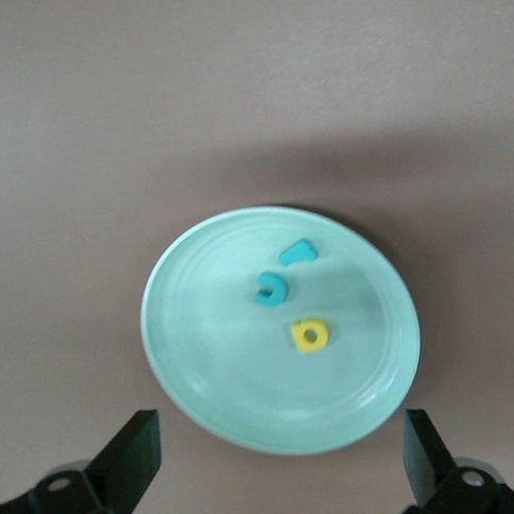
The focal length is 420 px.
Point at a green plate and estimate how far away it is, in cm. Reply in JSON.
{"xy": [178, 353], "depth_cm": 31.2}
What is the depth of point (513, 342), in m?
0.30
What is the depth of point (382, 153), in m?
0.26
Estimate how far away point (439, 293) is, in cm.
29.1
